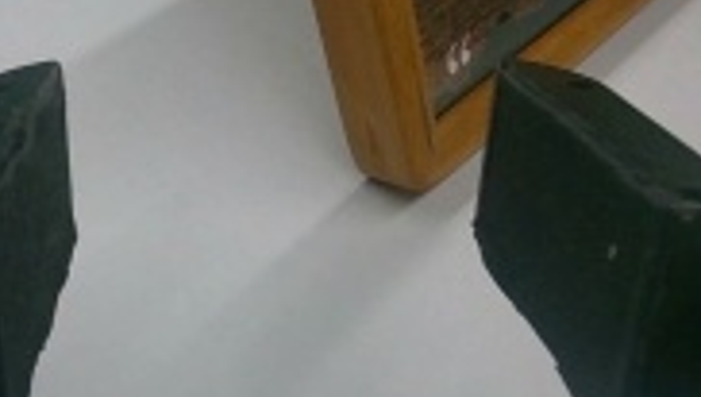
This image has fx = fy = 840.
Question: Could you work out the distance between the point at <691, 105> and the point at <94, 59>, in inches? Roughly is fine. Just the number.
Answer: 7

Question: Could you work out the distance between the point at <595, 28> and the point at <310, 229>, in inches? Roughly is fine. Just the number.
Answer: 4

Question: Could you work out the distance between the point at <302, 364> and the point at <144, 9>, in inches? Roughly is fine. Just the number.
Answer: 5

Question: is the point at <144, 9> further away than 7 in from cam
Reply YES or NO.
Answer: YES

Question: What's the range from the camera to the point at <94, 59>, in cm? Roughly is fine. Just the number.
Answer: 24

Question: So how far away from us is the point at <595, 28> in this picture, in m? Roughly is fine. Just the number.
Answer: 0.26

